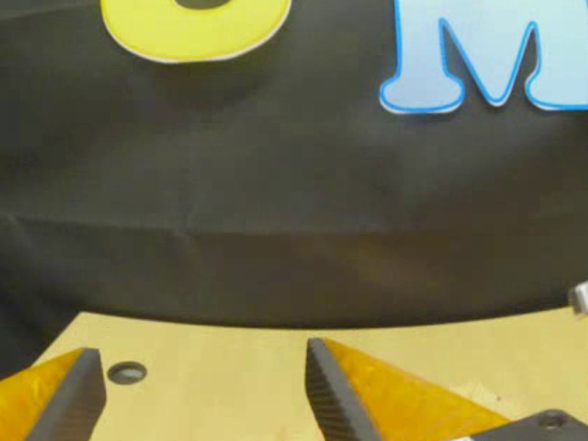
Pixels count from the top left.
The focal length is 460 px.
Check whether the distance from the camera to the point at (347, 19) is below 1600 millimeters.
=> Yes
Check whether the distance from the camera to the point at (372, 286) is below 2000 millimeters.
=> Yes
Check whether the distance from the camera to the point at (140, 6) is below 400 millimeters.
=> No
